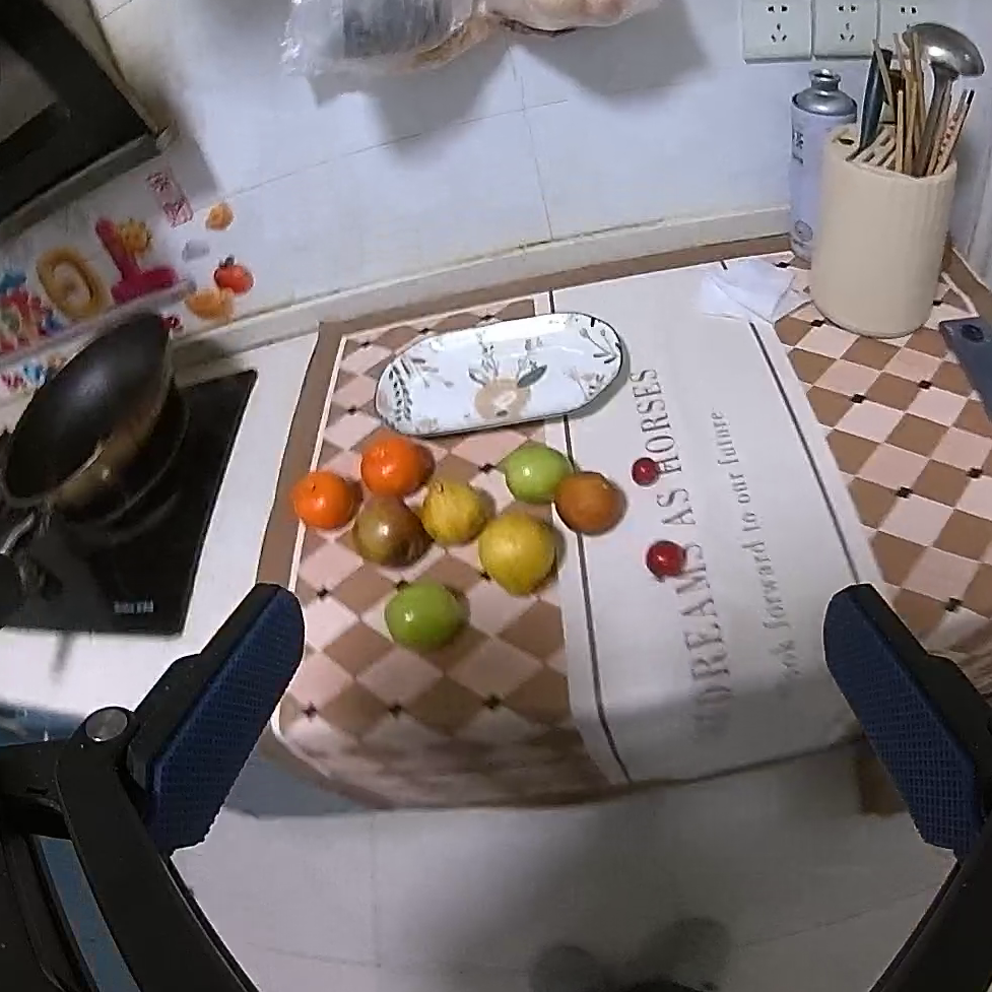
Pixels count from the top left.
- How long is the plate at <542, 367> from one end to the other, in centimetres?
- 28.4cm
- Looking at the picture, what's the actual width of the large yellow fruit at <514, 545>, in centimetres?
- 6.6cm
- Tell me the distance from the viewpoint to the plate at <542, 367>. Report lengths in centimetres.
- 70.7cm
